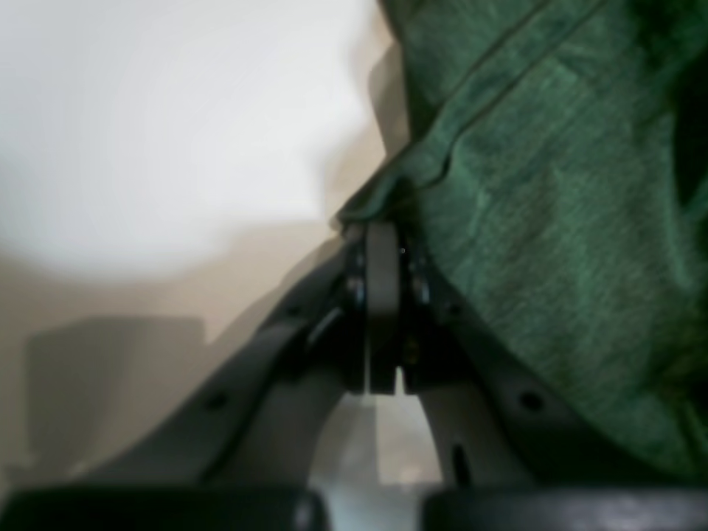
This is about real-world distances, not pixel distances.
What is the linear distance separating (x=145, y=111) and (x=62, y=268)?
5.0cm

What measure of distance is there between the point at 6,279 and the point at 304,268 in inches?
3.23

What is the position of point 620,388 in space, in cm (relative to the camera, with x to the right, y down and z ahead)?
(8.7, 4.0, 12.4)

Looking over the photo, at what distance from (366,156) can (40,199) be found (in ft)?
0.300

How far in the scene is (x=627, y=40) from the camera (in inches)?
4.78

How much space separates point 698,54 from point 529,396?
0.132 metres

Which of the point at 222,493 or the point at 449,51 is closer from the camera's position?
the point at 222,493

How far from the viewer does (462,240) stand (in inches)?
4.48

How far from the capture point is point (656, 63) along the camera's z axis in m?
0.122

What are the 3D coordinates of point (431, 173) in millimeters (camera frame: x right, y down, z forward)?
(22, -26, 110)

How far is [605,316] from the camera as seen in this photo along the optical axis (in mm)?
122

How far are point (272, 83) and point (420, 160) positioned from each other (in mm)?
49

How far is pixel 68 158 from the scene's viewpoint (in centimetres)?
11.6

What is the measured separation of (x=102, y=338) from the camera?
0.118 m

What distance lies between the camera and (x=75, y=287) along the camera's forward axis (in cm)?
11.7

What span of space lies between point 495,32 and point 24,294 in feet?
0.499

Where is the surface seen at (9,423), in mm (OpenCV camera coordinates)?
(-97, 45, 118)

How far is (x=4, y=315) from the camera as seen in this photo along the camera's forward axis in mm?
117

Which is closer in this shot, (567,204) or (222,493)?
(222,493)

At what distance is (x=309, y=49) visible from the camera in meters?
0.119

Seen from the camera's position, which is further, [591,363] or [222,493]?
[591,363]
